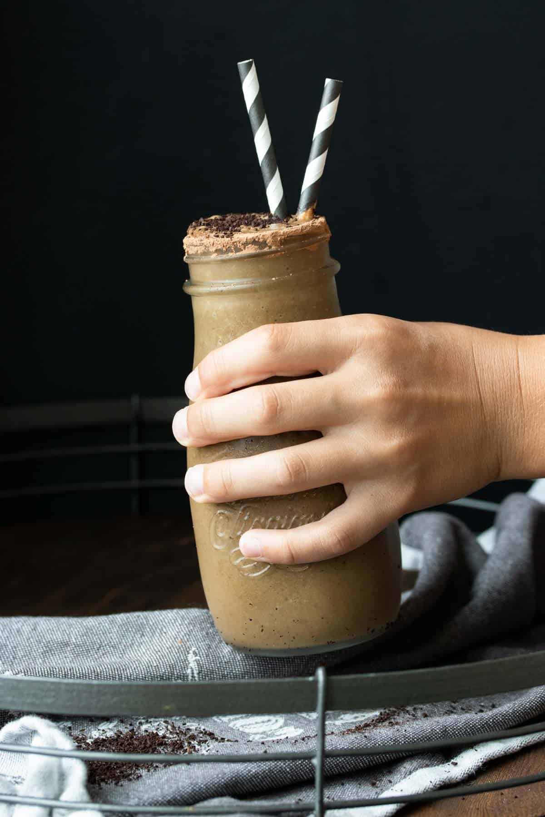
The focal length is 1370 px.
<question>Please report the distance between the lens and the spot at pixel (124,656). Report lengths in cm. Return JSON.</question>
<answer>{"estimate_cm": 57.2}</answer>
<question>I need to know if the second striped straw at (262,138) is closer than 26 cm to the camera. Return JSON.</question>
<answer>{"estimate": false}</answer>
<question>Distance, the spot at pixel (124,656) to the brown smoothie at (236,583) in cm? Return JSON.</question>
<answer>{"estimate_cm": 8.4}</answer>
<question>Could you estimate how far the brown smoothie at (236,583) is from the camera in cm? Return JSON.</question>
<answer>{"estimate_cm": 51.5}</answer>
